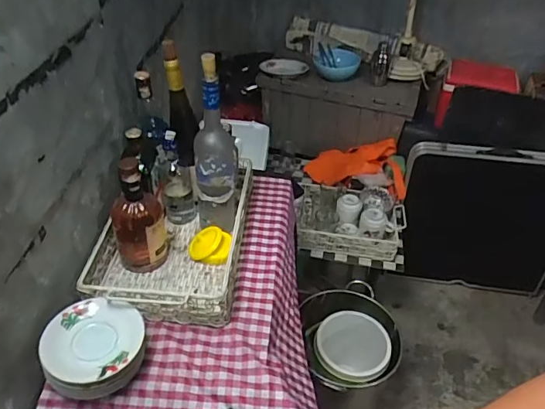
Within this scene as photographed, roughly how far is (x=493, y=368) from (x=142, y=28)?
1605mm

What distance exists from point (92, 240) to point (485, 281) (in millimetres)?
1645

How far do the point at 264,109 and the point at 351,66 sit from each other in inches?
14.40

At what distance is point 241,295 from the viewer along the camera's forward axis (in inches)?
33.39

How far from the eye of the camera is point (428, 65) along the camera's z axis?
1839 mm

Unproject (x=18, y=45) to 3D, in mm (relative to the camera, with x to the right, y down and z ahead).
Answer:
(-324, -203, 583)

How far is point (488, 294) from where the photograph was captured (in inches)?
75.27

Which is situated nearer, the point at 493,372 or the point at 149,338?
the point at 149,338

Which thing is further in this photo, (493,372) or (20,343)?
(493,372)

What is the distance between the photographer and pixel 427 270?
1.893m

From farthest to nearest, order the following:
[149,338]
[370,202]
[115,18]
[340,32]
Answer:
[340,32] → [370,202] → [115,18] → [149,338]

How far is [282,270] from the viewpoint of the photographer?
36.77 inches

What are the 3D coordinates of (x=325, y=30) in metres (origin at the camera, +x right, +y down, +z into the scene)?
(0.192, -0.633, 1.662)

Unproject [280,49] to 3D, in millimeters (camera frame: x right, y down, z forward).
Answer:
(31, -607, 1793)

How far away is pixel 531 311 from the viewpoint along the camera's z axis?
6.006ft

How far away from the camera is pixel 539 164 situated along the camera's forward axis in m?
1.590

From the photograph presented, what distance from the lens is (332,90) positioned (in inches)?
64.64

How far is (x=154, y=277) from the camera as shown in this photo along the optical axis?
877 mm

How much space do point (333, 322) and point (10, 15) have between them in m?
1.153

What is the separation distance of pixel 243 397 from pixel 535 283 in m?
1.639

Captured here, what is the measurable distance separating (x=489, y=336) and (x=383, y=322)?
661 millimetres

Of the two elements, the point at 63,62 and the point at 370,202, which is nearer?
the point at 63,62

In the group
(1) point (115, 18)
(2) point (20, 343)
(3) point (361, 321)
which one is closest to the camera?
(2) point (20, 343)
